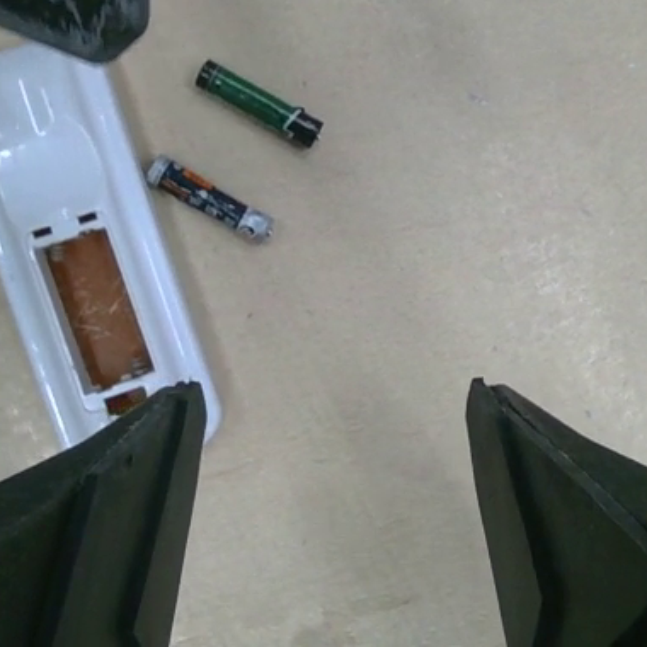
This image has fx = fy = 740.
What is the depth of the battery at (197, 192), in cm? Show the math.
True size ≈ 4.3 cm
Endpoints: (149, 165), (269, 232)
Apparent size = √((269 − 149)² + (232 − 165)²) = 137 px
Distance = focal length × true size ÷ apparent size = 740 × 4.3 ÷ 137 = 23.2 cm
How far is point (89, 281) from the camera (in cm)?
22.0
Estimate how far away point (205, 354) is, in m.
0.242
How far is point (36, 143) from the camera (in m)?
0.214
